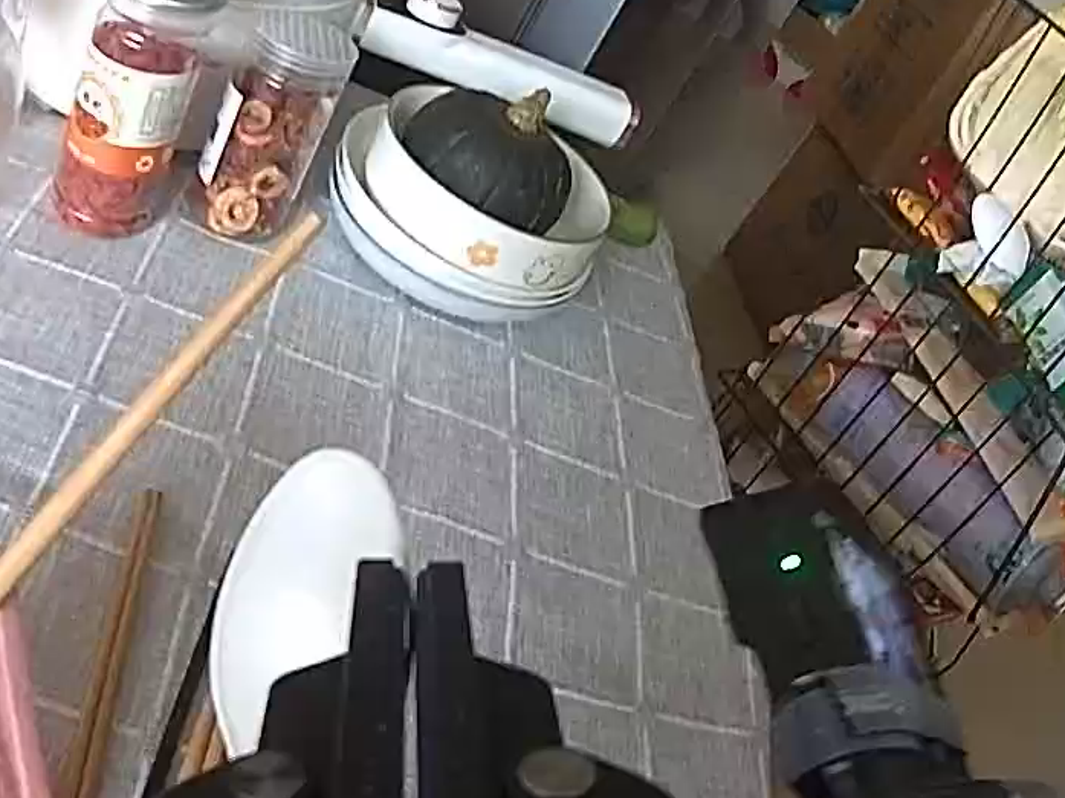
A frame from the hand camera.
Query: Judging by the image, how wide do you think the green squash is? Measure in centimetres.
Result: 8.8 cm
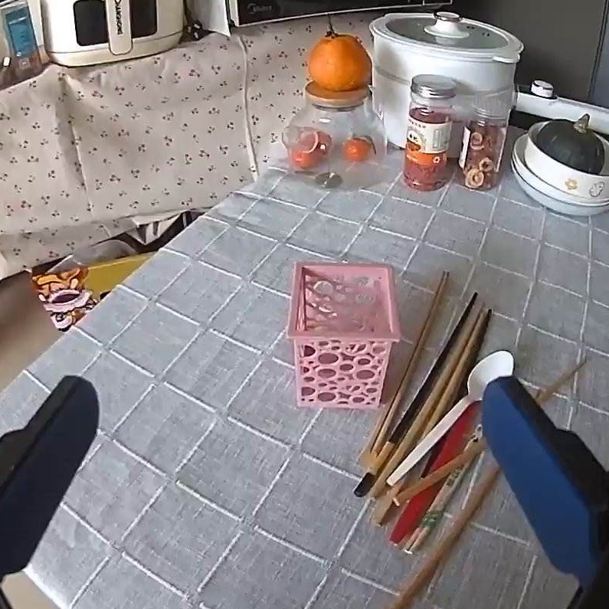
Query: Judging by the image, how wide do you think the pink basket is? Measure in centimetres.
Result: 7.6 cm
